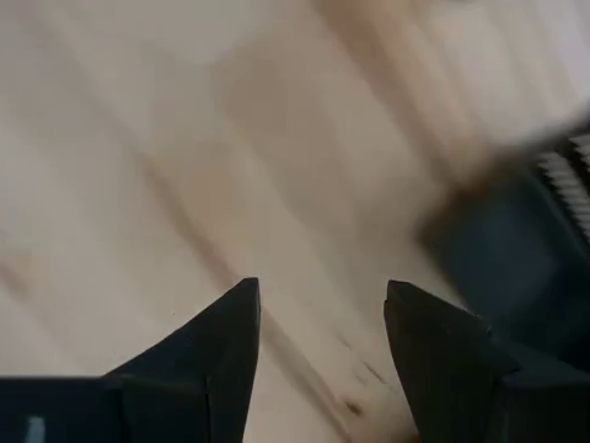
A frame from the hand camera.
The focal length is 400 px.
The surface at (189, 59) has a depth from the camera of 0.20 m.
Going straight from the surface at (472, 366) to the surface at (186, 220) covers 0.17 m.
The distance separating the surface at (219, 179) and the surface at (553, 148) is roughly 0.20 m.
